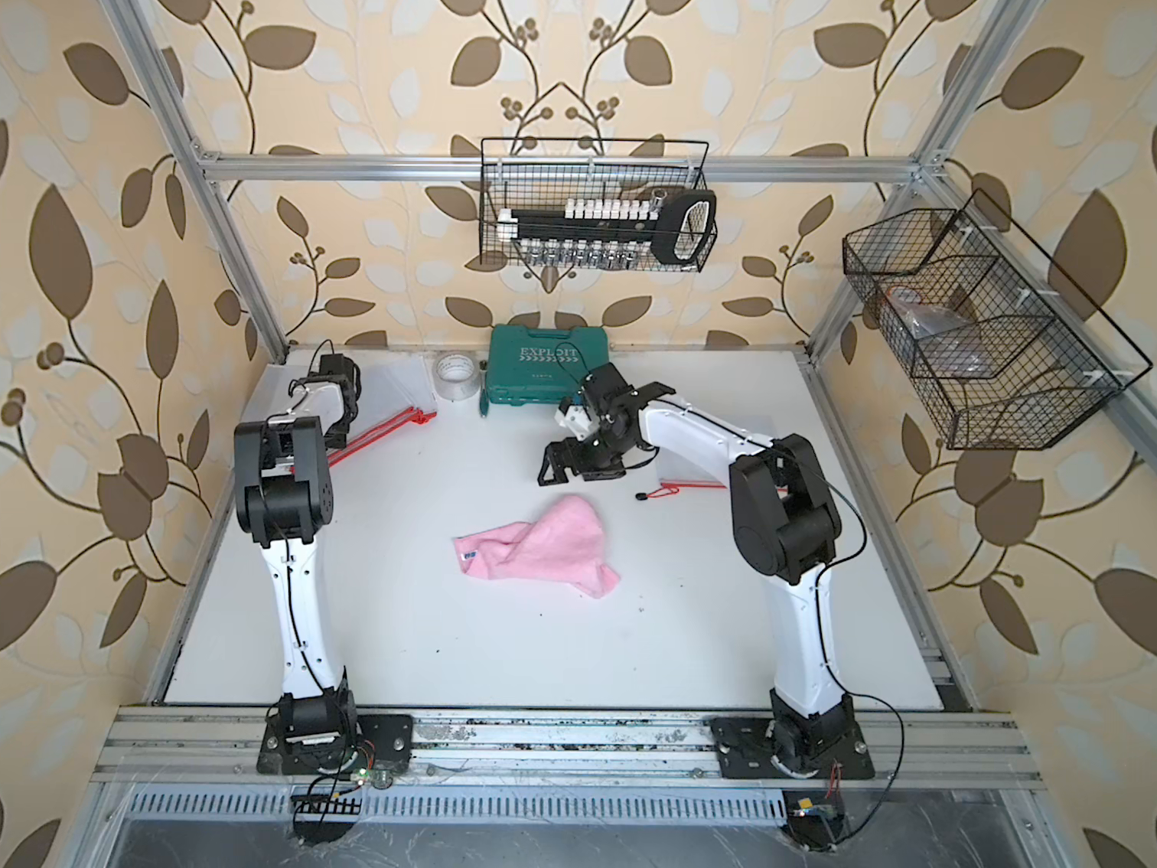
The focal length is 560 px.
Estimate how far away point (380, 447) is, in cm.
106.2
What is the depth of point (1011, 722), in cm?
78.2
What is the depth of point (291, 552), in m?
0.63
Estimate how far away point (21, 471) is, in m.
0.63
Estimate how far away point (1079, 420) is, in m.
0.65
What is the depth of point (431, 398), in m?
1.14
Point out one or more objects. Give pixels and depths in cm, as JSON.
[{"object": "clear plastic bag in basket", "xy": [950, 344], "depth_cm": 71.3}, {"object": "black socket holder rail", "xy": [602, 232], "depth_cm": 85.7}, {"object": "clear tape roll", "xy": [456, 376], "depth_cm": 117.8}]
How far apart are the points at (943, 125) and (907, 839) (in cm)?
99.3
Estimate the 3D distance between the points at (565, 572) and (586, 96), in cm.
72.6
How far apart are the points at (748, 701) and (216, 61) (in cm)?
120.5
